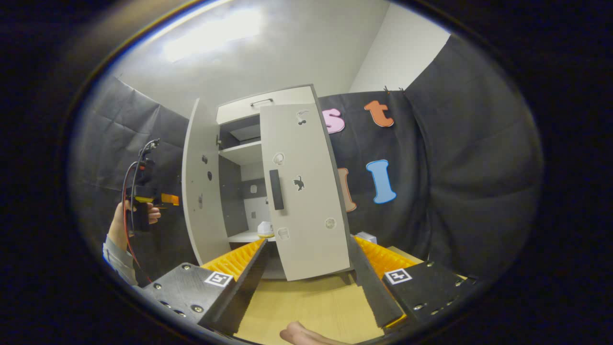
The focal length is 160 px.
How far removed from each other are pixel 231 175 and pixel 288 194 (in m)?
0.417

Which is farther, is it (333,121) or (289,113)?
(333,121)

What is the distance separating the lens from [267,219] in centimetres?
82.6

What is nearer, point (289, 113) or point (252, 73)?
point (289, 113)

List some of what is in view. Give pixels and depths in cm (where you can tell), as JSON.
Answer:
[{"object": "pale grey shoe cabinet", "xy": [248, 103], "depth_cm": 64.9}, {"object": "yellow wooden table", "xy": [306, 306]}]

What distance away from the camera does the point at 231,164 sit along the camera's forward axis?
75.7cm

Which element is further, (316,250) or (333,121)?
(333,121)

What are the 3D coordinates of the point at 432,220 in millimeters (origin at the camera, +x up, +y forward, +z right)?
(-370, 796, 912)

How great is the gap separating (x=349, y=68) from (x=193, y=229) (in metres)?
2.364

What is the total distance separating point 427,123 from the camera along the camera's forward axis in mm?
784

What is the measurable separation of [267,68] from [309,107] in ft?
4.791

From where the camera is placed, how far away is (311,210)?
499 millimetres

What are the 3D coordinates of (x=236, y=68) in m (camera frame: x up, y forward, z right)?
(1.431, 1.221, -0.831)

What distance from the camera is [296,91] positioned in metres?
0.664

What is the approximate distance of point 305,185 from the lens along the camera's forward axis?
51.1cm

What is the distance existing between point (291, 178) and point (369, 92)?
1.119m

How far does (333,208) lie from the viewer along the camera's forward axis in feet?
1.689

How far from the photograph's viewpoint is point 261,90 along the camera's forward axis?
1.749 m
